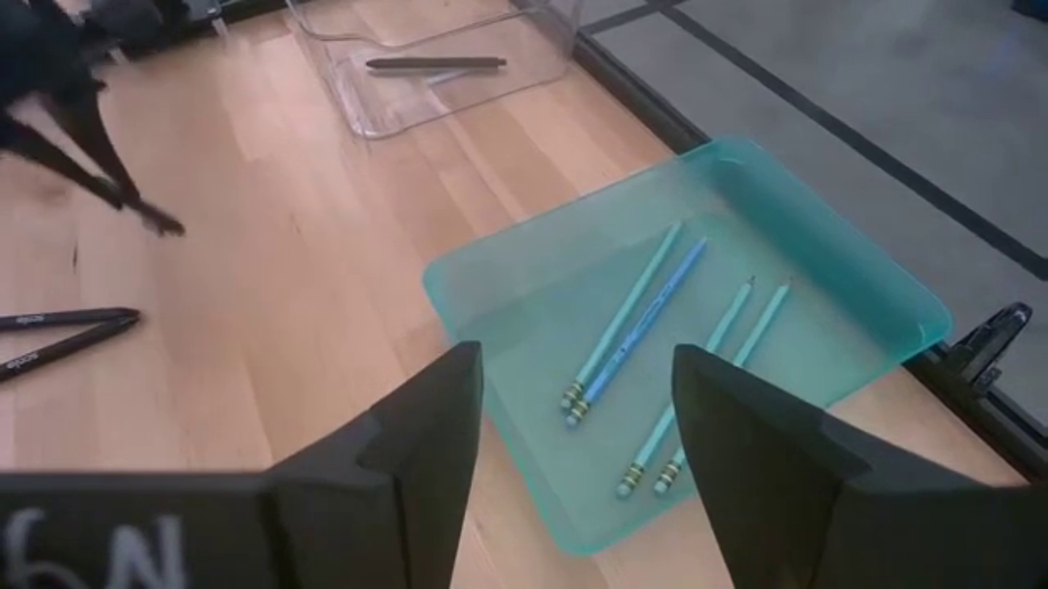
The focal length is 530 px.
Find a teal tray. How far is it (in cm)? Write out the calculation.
Pixel: (852, 246)
Edge pixels: (492, 418), (856, 229)
Apparent size = √((856 − 492)² + (418 − 229)²) = 410 px
Actual size ≈ 26.0 cm
Distance = focal length × actual size ÷ apparent size = 530 × 26.0 ÷ 410 = 33.6 cm
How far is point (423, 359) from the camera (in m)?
0.36
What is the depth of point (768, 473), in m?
0.07
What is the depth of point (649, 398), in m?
0.34
